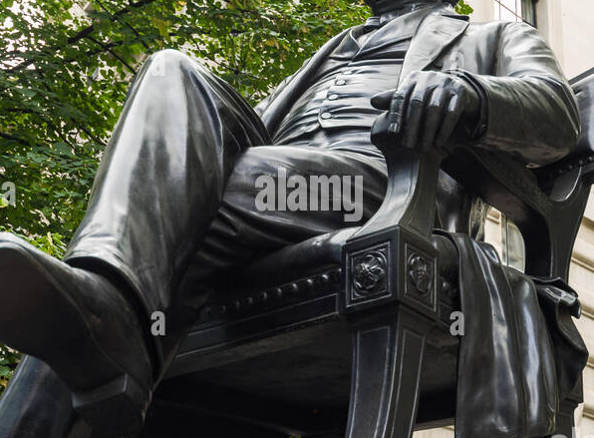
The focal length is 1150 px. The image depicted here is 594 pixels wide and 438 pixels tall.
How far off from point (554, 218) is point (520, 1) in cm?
1374

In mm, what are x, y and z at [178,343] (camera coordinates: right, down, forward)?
(-268, 283, 2602)

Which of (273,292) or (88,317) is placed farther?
(273,292)

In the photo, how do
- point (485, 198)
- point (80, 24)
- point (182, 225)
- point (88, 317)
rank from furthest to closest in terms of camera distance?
point (80, 24) > point (485, 198) > point (182, 225) > point (88, 317)

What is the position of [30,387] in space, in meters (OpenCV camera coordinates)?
(-0.58, 0.37, 2.49)

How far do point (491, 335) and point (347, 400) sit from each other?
59 centimetres

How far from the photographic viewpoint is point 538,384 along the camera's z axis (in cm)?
280

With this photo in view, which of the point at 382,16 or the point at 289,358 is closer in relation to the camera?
the point at 289,358

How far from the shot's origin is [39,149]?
9.08m

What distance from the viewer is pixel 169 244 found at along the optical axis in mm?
2459

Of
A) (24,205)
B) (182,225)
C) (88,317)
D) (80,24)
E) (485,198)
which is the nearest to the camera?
(88,317)

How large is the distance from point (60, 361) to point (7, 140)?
308 inches

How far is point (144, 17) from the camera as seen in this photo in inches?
389

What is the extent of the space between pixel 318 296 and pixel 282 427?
0.78 metres

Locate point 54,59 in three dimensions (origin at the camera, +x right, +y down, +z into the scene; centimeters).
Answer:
(-206, -135, 977)

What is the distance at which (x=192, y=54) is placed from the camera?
10.3 meters

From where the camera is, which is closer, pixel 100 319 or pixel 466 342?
pixel 100 319

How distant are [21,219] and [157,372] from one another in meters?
6.73

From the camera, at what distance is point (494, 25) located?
3433mm

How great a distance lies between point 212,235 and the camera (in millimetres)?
2770

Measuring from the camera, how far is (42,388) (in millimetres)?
2480

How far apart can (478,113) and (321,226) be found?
476 mm

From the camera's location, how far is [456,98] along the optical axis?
8.73ft
